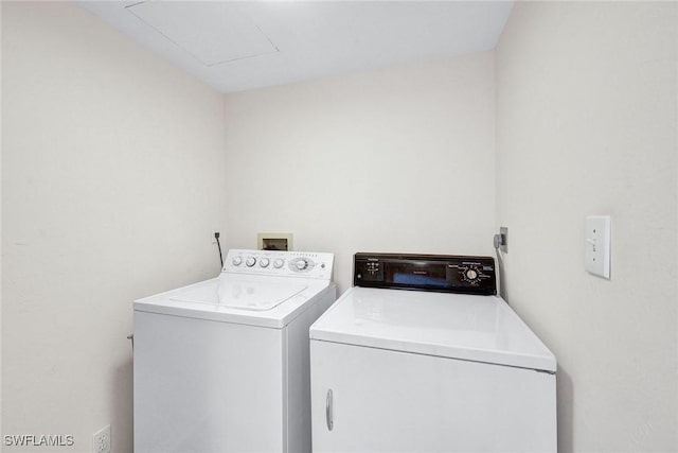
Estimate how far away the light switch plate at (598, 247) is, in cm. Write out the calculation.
Endpoints: (598, 215), (598, 276)
Actual span: about 13.3 cm
Span in pixels = 276 - 215 = 61 px
Focal length: about 270 px
Distance = focal length * actual span / span in pixels = 270 * 13.3 / 61 = 58.9 cm
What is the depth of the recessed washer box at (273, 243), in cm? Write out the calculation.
Endpoints: (257, 241), (293, 241)
Actual span: about 24.0 cm
Span in pixels = 293 - 257 = 36 px
Distance = focal length * actual span / span in pixels = 270 * 24.0 / 36 = 180.0 cm
